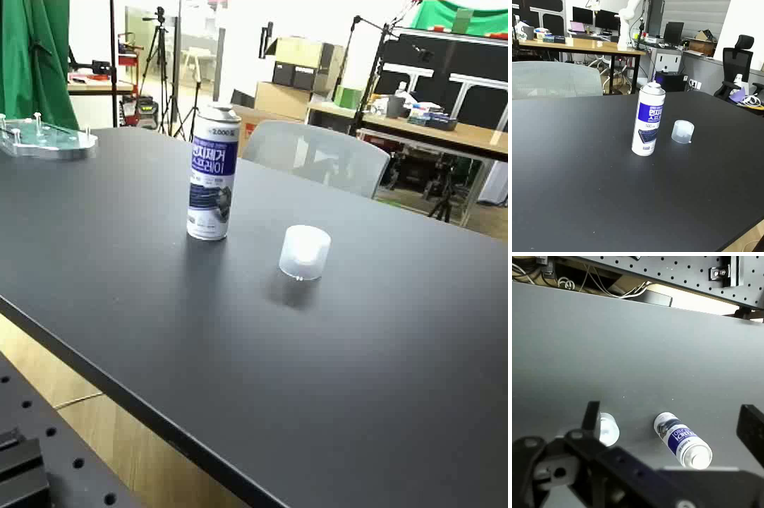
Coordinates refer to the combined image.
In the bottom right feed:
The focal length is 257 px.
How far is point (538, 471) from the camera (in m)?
0.098
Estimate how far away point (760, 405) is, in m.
0.679
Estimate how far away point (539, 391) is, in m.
0.554
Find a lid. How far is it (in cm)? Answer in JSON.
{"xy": [608, 430], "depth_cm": 54.0}
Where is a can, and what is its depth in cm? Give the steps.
Location: (682, 442)
Endpoints: (672, 453), (691, 430)
Size in pixels = sqrt((691 - 672)**2 + (453 - 430)**2) = 30 px
Actual size ~ 5.9 cm
Depth = focal length * actual size / size in pixels = 257 * 5.9 / 30 = 50.5 cm
